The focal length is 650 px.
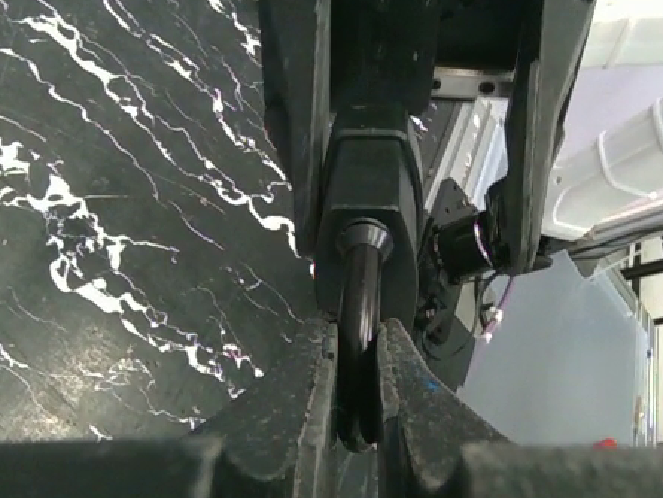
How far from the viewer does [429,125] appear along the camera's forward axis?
76.0cm

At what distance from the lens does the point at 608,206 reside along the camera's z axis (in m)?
0.529

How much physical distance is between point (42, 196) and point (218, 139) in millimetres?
155

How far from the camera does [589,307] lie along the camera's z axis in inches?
36.38

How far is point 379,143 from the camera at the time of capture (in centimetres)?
17.3

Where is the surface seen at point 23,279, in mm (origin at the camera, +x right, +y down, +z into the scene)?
(-177, 18, 381)

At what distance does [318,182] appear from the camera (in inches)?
7.06

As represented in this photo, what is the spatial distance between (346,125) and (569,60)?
66mm

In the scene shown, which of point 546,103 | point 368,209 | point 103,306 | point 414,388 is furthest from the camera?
point 103,306

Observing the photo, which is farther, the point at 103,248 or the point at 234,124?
the point at 234,124

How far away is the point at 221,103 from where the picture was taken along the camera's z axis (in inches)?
20.90

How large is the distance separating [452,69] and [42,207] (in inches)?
11.02

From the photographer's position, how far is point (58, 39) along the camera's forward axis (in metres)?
0.442

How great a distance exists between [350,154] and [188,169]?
34.0 centimetres

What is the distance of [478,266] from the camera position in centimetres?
64.6

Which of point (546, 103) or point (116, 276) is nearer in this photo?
point (546, 103)

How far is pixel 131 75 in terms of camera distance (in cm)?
47.6

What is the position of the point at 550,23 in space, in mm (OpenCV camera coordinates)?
(61, -63, 175)

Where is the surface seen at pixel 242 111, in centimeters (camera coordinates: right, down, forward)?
(-7.4, -11.6, 54.5)

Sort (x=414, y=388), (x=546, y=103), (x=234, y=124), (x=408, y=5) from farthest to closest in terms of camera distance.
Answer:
1. (x=234, y=124)
2. (x=408, y=5)
3. (x=546, y=103)
4. (x=414, y=388)

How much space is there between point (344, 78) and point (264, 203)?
0.318m

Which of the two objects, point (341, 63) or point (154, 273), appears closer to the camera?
point (341, 63)

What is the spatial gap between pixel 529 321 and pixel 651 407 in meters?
0.367
